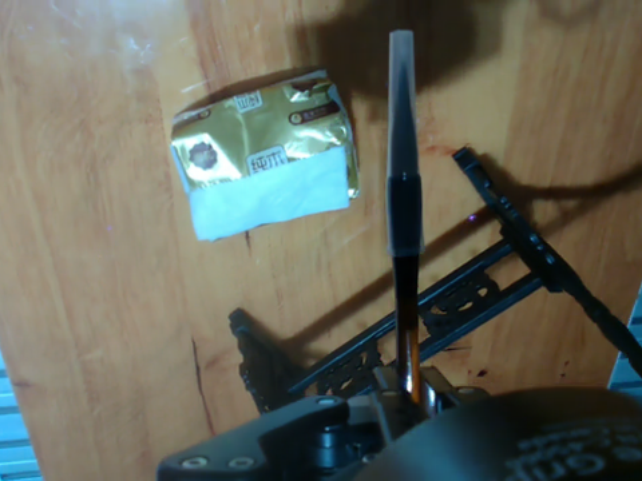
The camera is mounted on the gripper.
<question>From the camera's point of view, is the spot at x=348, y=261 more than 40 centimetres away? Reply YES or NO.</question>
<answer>YES</answer>
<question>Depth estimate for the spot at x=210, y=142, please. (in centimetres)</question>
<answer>40.9 centimetres</answer>
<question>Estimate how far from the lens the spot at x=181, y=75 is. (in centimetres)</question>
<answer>43.6 centimetres</answer>
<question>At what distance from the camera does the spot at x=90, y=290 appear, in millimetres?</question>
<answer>513 millimetres</answer>
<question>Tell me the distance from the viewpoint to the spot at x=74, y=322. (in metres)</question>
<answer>0.527 metres</answer>
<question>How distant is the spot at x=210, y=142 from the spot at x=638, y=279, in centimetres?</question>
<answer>44.5 centimetres</answer>
